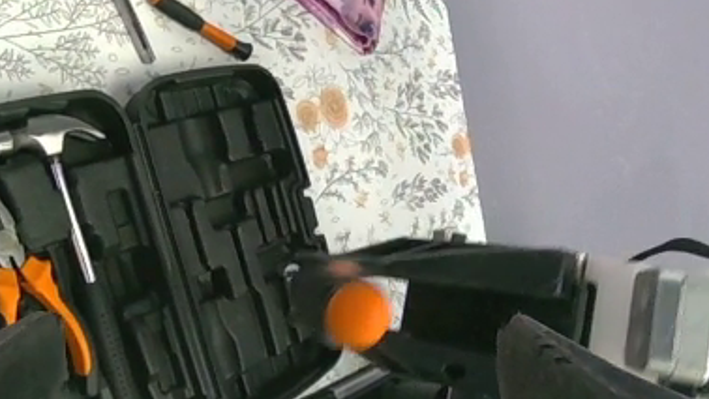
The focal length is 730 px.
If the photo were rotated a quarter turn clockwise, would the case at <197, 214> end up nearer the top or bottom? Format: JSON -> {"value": "top"}
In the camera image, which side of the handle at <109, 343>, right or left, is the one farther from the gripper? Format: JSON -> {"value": "left"}
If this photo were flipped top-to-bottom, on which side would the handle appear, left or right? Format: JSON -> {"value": "left"}
